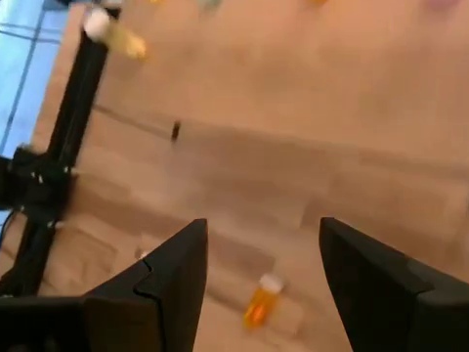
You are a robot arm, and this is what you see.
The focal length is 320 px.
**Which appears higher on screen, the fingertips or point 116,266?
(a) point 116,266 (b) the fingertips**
(b)

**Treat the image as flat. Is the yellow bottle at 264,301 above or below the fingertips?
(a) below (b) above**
(a)

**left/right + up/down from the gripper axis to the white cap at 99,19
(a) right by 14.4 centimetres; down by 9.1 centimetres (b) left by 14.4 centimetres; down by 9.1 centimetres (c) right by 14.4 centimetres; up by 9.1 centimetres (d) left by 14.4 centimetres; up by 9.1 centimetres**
(d)

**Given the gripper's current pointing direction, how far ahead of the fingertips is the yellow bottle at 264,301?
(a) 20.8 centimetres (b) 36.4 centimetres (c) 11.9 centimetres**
(a)

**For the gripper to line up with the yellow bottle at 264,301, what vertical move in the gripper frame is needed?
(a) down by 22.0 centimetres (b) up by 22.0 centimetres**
(a)

